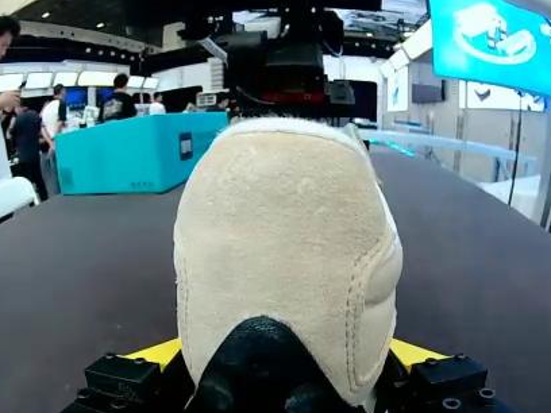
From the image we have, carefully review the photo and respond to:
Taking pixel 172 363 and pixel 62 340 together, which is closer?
pixel 172 363

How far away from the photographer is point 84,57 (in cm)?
522.5

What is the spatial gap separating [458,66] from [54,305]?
5.927ft

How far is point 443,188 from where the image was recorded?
505 millimetres

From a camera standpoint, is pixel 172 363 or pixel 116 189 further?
pixel 116 189

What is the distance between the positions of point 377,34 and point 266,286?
7.011 metres

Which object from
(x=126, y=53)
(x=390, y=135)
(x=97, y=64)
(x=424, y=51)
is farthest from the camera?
(x=126, y=53)

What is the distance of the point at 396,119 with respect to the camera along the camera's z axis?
5.996 metres

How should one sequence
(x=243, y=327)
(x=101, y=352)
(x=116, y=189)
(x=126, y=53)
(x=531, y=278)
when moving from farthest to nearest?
(x=126, y=53) → (x=116, y=189) → (x=531, y=278) → (x=101, y=352) → (x=243, y=327)

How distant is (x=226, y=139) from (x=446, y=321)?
7.06 inches

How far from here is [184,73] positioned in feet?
20.568

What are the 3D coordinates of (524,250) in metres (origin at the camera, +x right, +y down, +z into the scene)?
(0.298, 0.045, 0.243)

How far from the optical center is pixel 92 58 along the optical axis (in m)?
5.454

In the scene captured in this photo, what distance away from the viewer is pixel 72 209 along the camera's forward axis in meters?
0.417

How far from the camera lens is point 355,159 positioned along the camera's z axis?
0.070m

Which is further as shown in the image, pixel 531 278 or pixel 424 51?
pixel 424 51

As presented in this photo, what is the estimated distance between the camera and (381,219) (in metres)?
0.070

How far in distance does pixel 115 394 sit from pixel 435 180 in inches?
26.16

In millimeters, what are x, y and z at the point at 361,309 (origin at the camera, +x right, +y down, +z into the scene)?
(21, 26, 66)

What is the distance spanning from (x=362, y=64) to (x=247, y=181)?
285.45 inches

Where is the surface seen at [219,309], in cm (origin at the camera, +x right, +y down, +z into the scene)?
(-1.5, 2.6, 6.9)

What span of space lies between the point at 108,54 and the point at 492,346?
8467 mm

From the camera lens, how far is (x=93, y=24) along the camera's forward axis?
495.4 cm
